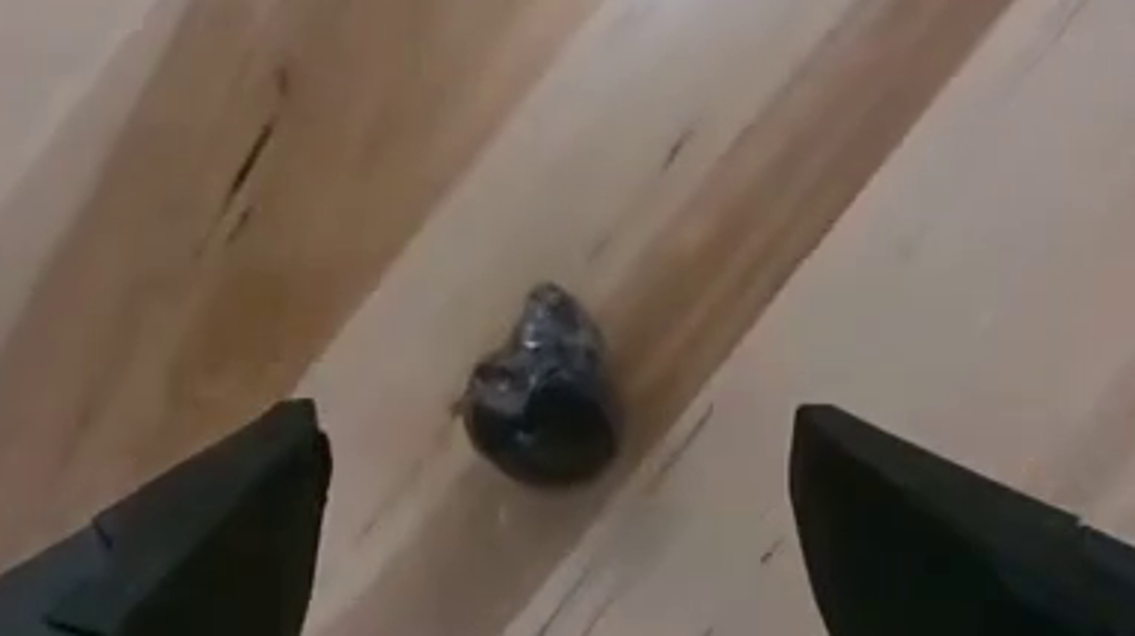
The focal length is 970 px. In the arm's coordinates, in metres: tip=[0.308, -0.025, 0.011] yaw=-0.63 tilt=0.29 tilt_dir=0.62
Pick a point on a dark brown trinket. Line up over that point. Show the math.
Dark brown trinket: pixel (542, 387)
Going straight down, the gripper lands at: (550, 427)
Error right in the image ~ -0.001 m
Error up in the image ~ 0.005 m
Image right, in the arm's axes = (cos(yaw), sin(yaw)) = (cos(-0.63), sin(-0.63)) = (0.808, -0.589)
Image up, in the arm's axes = (-sin(yaw), cos(yaw)) = (0.589, 0.808)
Move = error right * image right + error up * image up = -0.001 * (0.808, -0.589) + 0.005 * (0.589, 0.808) = (0.002, 0.005) m
Goal = tip + move = (0.308, -0.025) + (0.002, 0.005) = (0.310, -0.020) m
Length of the move = sqrt(0.002**2 + 0.005**2) = 0.005 m
Lined up to begin with (within 0.02 m)? 0.005 < 0.02, so yes
